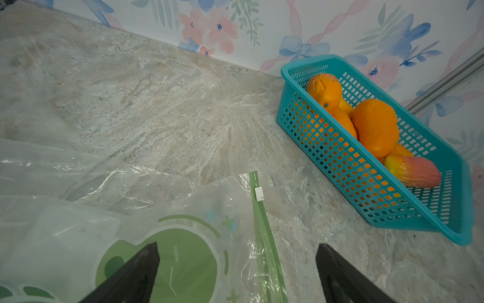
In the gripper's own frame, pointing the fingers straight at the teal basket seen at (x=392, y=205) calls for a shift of 24cm to the right and 9cm down.
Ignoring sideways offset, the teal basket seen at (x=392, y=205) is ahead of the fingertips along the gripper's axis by 14cm.
